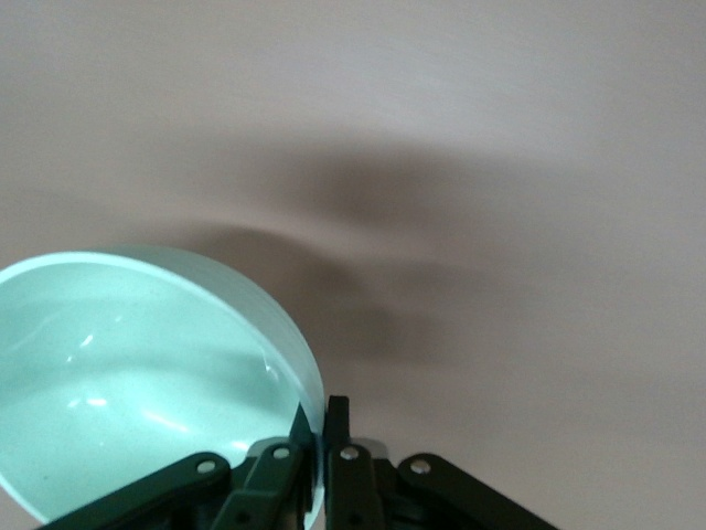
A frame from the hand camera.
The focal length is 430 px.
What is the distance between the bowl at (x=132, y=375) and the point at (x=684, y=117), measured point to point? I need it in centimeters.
~26.9 centimetres
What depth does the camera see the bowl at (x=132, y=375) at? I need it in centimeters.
Approximately 19.4 centimetres.
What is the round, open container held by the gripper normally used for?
It is normally used for holding or serving food.
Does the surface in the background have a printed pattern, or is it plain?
It is plain, with no printed pattern
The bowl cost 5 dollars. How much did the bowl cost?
5 dollars
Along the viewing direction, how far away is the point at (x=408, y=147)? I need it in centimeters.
About 19.7 centimetres.
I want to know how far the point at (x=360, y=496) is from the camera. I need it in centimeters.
The camera is 9.3 centimetres from the point at (x=360, y=496).
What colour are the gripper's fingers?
Black
